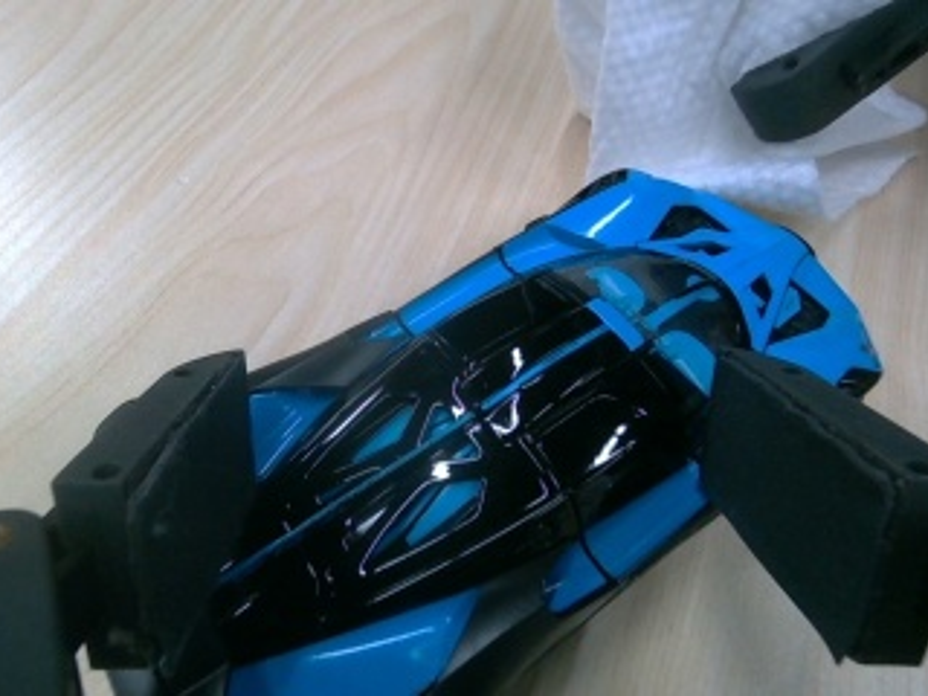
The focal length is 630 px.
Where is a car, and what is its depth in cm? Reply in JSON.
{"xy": [474, 442], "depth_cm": 9.7}
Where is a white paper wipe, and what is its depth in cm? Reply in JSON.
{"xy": [659, 53], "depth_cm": 14.1}
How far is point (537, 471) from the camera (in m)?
0.095
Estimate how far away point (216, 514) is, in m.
0.076
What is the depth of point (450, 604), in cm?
9.0
